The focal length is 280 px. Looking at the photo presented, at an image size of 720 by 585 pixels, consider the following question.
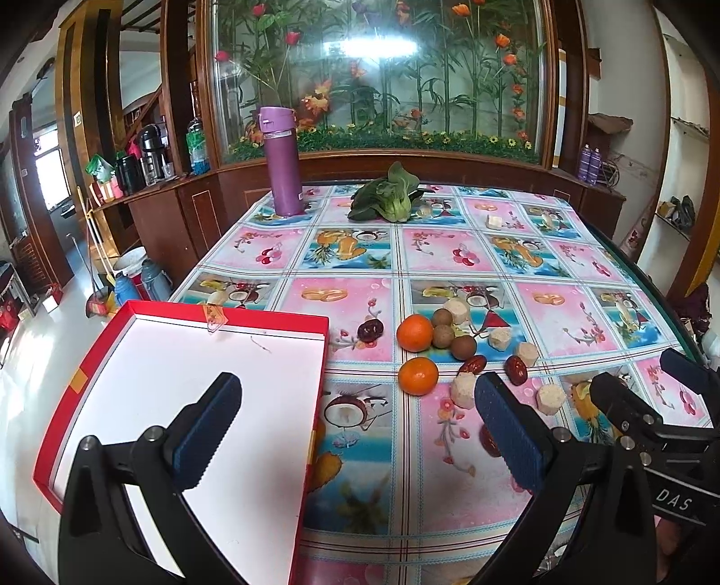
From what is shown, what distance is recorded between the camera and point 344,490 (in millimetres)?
153

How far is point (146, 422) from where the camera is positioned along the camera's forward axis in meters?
0.170

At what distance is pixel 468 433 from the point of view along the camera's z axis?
0.181 meters

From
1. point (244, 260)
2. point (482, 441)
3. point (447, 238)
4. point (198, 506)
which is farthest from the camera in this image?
point (447, 238)

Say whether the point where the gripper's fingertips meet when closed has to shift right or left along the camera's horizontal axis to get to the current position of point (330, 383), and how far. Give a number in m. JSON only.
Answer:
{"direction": "left", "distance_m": 0.022}

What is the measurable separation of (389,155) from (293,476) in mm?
1285

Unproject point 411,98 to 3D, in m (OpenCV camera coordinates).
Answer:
(0.262, -0.962, 1.074)

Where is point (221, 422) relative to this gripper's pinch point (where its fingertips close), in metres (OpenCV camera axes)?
(-0.049, 0.011, -0.046)

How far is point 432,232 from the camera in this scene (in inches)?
17.24

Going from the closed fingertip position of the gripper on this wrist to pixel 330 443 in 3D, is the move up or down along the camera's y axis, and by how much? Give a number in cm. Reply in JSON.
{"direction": "down", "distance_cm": 7.4}

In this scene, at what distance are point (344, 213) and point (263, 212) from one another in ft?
0.558

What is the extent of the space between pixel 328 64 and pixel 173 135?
0.888 metres

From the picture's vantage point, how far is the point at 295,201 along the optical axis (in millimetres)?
511

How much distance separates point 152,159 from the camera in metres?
1.188

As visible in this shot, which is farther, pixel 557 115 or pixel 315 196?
pixel 557 115

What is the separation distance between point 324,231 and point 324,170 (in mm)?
914

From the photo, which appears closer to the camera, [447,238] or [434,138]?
[447,238]

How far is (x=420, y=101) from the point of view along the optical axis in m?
1.082

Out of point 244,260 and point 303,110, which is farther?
point 303,110

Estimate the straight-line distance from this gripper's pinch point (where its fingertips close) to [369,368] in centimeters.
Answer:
11.2

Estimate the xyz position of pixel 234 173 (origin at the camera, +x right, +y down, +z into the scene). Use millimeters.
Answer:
(-629, -632, 1217)

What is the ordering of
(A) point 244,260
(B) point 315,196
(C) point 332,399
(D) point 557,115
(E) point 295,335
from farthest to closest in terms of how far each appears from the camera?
(D) point 557,115 → (B) point 315,196 → (A) point 244,260 → (E) point 295,335 → (C) point 332,399

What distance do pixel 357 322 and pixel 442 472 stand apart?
16.9cm

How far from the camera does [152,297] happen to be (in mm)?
1304

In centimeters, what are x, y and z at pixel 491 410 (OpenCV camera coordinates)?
(5.1, 4.3, 8.9)

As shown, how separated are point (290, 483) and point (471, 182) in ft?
4.638

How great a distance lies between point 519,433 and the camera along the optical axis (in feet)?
0.218
